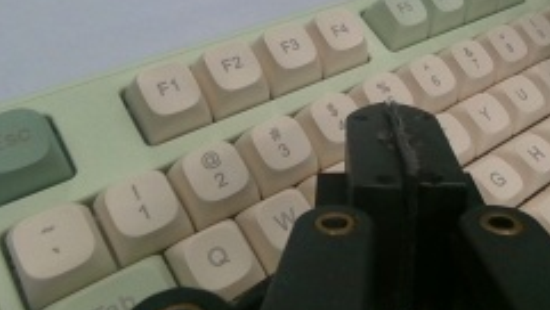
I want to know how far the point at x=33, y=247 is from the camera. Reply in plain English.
Looks like 11.0 cm.
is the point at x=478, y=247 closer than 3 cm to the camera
No
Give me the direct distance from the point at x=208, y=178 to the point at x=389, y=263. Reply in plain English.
Roughly 6.0 cm.
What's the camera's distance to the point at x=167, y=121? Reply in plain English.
I'd estimate 13.2 cm.
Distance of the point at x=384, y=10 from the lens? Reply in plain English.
Close to 16.4 cm.
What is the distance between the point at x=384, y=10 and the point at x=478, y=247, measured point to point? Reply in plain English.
roughly 11.9 cm
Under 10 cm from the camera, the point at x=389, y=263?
Yes
